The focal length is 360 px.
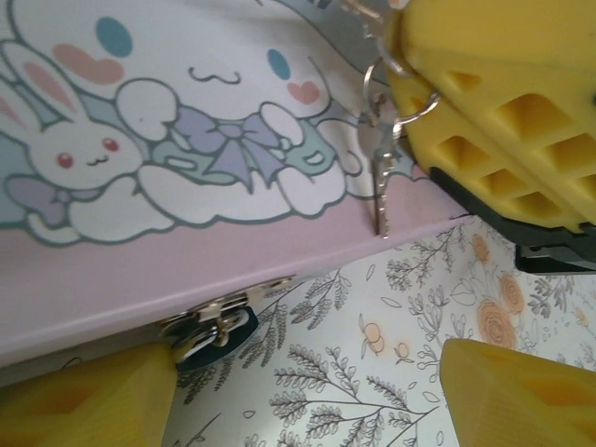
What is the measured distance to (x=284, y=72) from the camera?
82 mm

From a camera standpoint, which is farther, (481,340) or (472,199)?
(481,340)

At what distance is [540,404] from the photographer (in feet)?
0.20

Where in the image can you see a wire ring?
(372, 88)

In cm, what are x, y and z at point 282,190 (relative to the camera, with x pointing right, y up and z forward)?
(-0.4, 0.6, 7.0)

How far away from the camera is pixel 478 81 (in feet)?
0.22

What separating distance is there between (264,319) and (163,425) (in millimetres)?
57

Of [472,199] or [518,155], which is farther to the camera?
[472,199]

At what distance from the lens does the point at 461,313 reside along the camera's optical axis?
21.1 cm

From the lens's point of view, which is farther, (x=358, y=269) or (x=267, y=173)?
(x=358, y=269)

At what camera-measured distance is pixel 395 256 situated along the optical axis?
0.20 m

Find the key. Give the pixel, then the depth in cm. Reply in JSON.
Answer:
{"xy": [380, 181], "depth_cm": 8.2}

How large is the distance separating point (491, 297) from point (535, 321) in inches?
2.08

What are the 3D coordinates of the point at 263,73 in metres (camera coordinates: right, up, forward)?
(-0.008, 0.033, 0.078)

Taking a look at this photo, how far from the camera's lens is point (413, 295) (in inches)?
7.59

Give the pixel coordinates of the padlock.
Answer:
[233, 328]

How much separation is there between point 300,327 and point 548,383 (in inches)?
3.59

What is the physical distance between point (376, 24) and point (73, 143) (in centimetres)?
6.0

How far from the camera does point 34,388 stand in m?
0.07

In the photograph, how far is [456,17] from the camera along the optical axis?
66mm
